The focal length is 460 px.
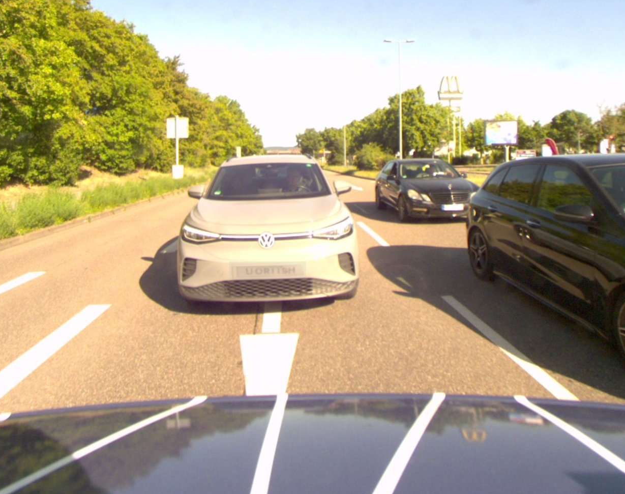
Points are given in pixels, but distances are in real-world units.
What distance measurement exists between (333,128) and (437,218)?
201ft

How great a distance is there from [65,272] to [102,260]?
89cm

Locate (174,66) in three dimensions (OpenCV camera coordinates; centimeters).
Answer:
(-1374, -1760, 4243)

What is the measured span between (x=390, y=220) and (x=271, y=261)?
8.29m

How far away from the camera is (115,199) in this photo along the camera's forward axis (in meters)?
14.5

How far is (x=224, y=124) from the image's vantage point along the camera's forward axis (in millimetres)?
70929

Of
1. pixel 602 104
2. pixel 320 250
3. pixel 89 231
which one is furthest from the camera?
pixel 602 104

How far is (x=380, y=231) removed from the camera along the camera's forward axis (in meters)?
10.6

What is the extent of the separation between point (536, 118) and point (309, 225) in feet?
227

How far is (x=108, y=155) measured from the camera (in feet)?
93.6

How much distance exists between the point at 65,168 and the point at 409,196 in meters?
16.1

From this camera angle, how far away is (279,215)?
504cm

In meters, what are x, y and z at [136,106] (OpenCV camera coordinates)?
(-10.93, -8.53, 26.75)

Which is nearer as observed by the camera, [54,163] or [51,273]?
[51,273]

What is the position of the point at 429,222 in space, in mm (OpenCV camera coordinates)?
(2523, -587, 10370)

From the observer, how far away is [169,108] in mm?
37469

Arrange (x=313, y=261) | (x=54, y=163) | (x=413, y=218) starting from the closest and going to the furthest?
(x=313, y=261) → (x=413, y=218) → (x=54, y=163)

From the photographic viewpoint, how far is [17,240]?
9.24 m

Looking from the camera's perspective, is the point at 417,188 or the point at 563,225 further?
the point at 417,188

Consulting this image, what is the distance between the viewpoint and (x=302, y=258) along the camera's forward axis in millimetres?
4398

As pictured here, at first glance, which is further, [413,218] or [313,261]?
[413,218]

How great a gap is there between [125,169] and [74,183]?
346 inches

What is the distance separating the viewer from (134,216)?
14468 mm
